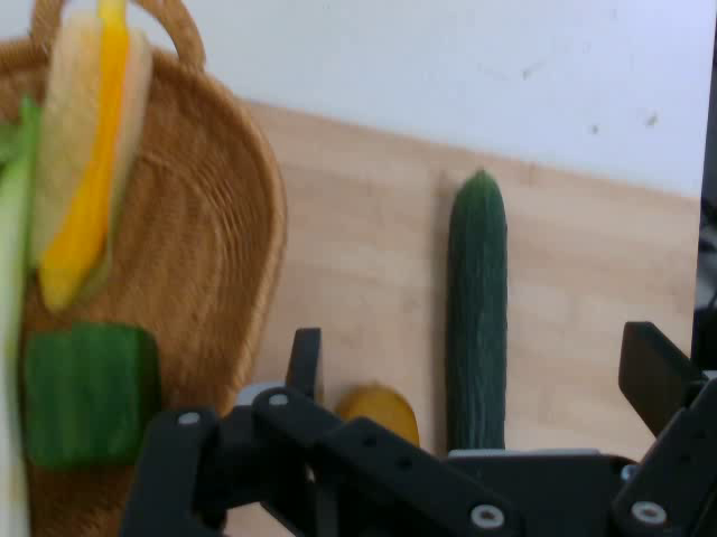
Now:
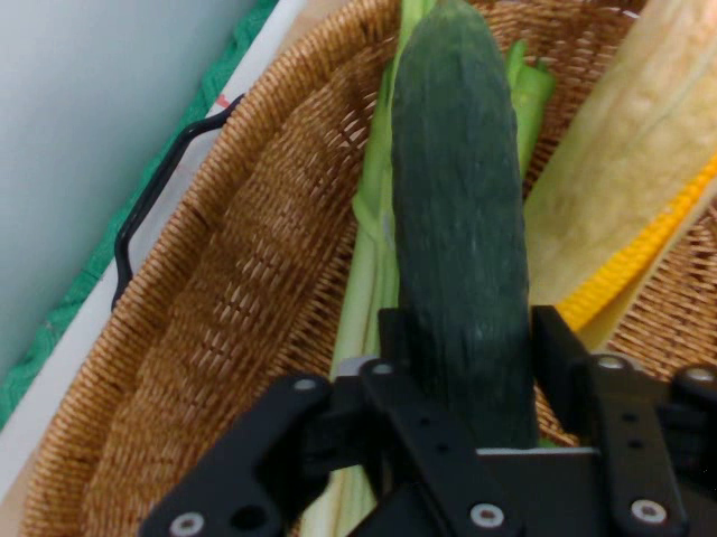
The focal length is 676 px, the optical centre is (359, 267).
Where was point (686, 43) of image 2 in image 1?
[64, 66]
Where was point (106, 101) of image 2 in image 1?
out of view
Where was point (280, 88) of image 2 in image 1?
out of view
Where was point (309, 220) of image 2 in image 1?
out of view
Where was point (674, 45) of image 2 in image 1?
[60, 69]
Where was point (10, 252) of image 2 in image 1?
out of view
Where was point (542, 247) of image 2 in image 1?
[42, 202]
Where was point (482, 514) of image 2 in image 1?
on the gripper
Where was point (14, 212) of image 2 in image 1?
out of view
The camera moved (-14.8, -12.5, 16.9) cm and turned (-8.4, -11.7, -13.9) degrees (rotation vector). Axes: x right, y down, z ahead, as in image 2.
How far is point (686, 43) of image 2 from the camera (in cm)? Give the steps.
Same point in image 1: (64, 66)
Lens distortion: small
With the camera's turn undone = (64, 66) rotated by (8.4, 11.7, 13.9) degrees = (270, -82)
Shift in x = 270 - 686 = -416 px
Pixels from centre = 270 - 359 = -89 px
Depth = (focal length * move right - pixels from centre * move ahead) / shift = (676 * (-14.8) - (-89) * 16.9) / (-416) = (-10004.8 - (-1504.1)) / (-416) = -8500.7 / (-416) = 20.4 cm
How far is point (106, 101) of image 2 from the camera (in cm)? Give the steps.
Same point in image 1: out of view, so can't triangulate
Estimated depth ~ 41.9 cm
